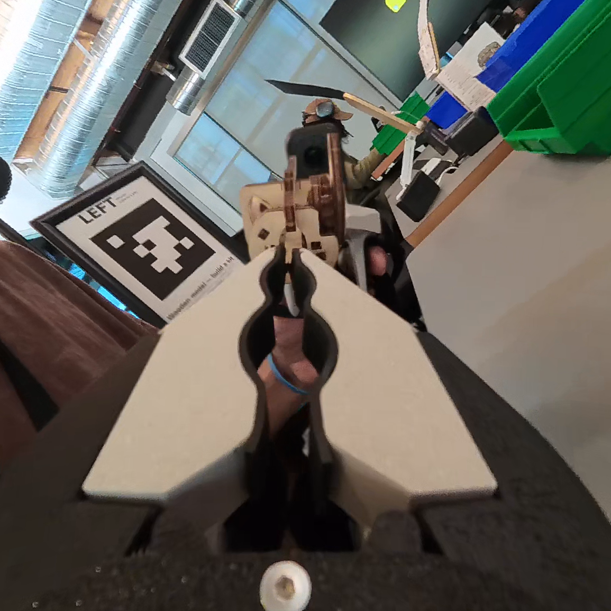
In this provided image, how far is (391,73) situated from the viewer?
139.16 inches

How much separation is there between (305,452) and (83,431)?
324 mm

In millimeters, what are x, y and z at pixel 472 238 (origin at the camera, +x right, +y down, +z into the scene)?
(228, -93, 590)

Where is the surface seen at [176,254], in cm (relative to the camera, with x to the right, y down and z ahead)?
(-22.4, -8.9, 72.9)

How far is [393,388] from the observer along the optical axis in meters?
0.08

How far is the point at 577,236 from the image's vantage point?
0.38 m

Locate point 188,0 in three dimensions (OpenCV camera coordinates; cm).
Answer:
(-120.0, -311.6, 425.1)

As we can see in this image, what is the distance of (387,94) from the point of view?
16.154 feet

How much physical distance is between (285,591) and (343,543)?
253 mm

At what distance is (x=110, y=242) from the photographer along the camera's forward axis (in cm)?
67.5

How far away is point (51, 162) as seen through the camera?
11.483 ft

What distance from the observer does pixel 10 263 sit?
13.54 inches

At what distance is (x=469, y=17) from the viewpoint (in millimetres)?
3296

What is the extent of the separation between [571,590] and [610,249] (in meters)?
0.34

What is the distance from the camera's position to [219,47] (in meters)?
4.18

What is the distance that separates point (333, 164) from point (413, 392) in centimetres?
10.9

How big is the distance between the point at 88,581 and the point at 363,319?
0.07 m
